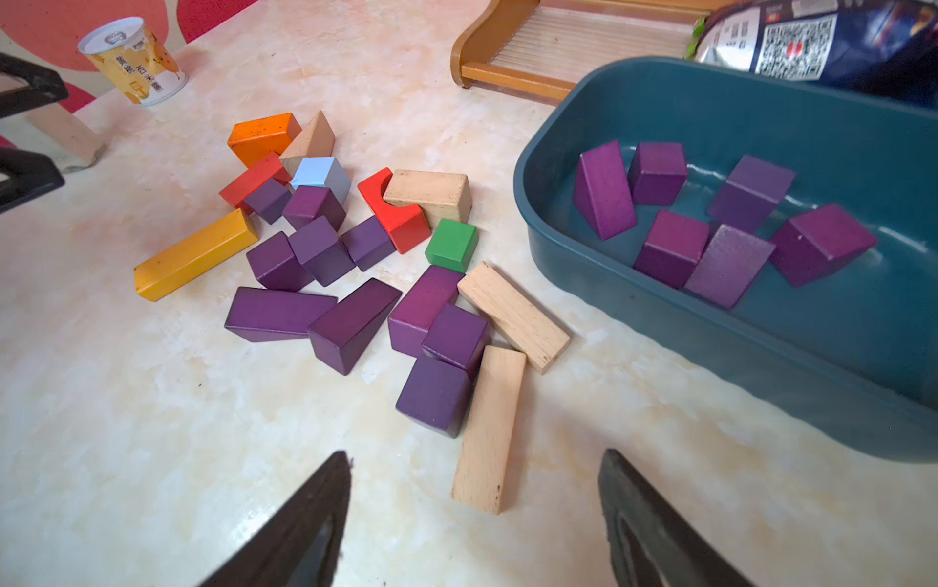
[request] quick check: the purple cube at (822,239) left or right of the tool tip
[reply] right
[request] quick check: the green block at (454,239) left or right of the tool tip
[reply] left
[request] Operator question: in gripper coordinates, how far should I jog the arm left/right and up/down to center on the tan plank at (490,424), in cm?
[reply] right 0.9 / down 5.2
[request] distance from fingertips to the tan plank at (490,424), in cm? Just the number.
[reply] 8.1
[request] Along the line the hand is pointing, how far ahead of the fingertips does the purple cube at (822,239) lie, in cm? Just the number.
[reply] 11.0
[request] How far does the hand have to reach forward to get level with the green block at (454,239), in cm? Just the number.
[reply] 16.1
